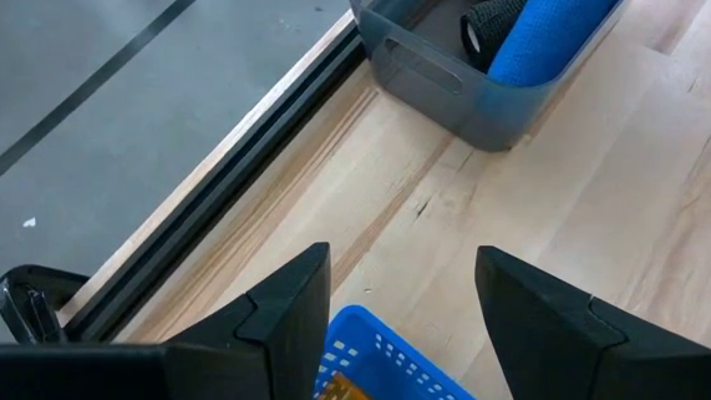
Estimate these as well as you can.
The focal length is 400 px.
So how far away from us is pixel (554, 246) in this picture? A rough figure will do.
about 244 millimetres
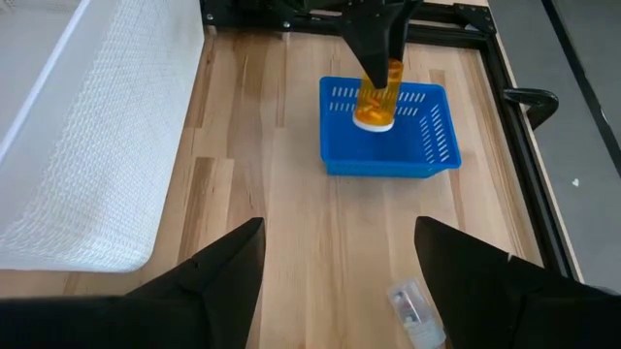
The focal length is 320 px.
So how far away from us is pixel (504, 188) in this picture? A rough figure will do.
about 396 millimetres
